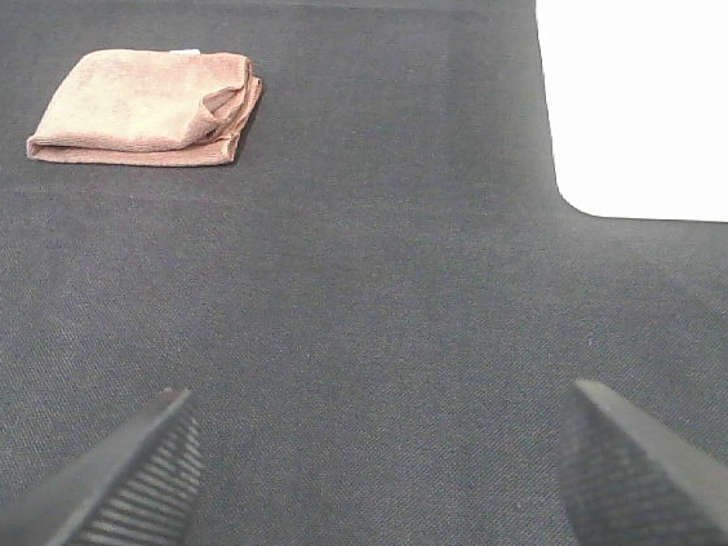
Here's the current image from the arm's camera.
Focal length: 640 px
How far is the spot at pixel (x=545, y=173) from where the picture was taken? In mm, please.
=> 495
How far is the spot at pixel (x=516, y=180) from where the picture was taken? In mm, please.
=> 491
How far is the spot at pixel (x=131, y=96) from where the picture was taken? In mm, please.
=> 537
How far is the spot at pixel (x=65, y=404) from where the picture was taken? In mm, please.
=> 387
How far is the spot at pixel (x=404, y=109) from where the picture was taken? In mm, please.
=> 549
